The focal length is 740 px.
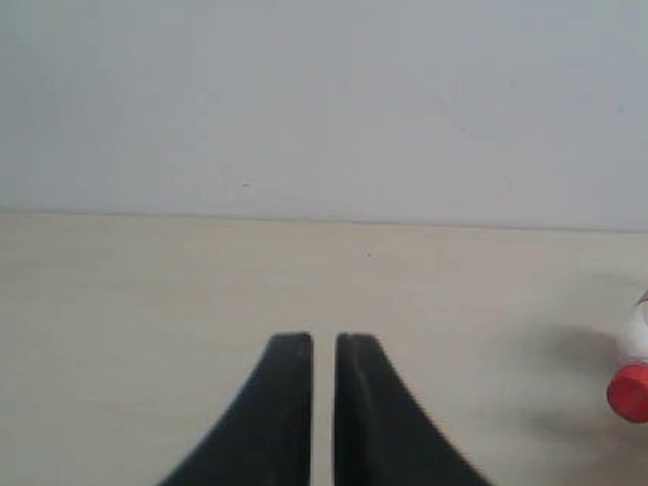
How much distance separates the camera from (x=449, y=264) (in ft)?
2.13

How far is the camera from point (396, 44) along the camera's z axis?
61.2cm

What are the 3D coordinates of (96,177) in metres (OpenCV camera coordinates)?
(-0.209, -0.060, 0.680)

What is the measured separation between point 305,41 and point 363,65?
2.13 inches

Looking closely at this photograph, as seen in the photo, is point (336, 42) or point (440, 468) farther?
point (336, 42)

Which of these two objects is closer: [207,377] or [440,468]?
[440,468]

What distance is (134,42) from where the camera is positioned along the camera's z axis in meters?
0.61

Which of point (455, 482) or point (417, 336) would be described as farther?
point (417, 336)

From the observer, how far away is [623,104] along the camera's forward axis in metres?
0.65

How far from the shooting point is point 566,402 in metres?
0.49

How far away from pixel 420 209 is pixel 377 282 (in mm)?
122

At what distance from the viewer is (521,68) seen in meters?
0.62

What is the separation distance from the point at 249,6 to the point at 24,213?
29.5 cm

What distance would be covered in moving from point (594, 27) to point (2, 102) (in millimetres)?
508

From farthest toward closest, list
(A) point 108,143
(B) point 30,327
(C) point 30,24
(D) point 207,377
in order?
(A) point 108,143 → (C) point 30,24 → (B) point 30,327 → (D) point 207,377

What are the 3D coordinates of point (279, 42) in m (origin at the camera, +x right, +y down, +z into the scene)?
(-0.037, -0.168, 0.610)

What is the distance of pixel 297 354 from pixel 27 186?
25.20 inches

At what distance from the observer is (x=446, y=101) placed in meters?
0.64

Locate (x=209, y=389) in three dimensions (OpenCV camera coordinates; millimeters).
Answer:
(-73, 93, 481)

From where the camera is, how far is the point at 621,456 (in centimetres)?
44.5

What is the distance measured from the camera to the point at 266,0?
0.59 m

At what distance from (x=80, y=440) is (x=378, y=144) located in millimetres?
359

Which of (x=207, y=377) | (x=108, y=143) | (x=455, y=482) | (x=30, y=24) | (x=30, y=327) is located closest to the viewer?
(x=455, y=482)
